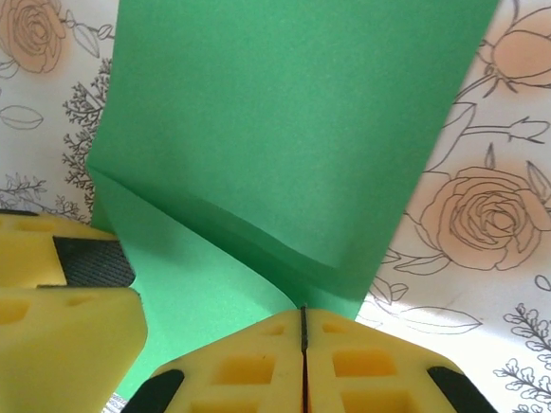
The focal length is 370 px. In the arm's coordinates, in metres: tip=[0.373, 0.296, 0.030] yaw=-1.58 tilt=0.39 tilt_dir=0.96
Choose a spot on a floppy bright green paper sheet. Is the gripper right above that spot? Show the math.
Floppy bright green paper sheet: at (283, 90)
Spot straight below the gripper: (319, 298)
Gap right in the picture ≈ -0.010 m
Gap up in the picture ≈ 0.058 m
Picture right, in the arm's axes = (cos(yaw), sin(yaw)) = (cos(-1.58), sin(-1.58)) = (-0.009, -1.000)
Picture up, in the arm's axes = (-sin(yaw), cos(yaw)) = (1.000, -0.009)
Move = gap right * picture right + gap up * picture up = -0.010 * (-0.009, -1.000) + 0.058 * (1.000, -0.009) = (0.058, 0.009) m
Goal = tip + move = (0.373, 0.296) + (0.058, 0.009) = (0.431, 0.305) m
Length of the move = sqrt(0.058^2 + 0.009^2) = 0.059 m
Lined up (within 0.02 m)? 0.059 >= 0.02, so no
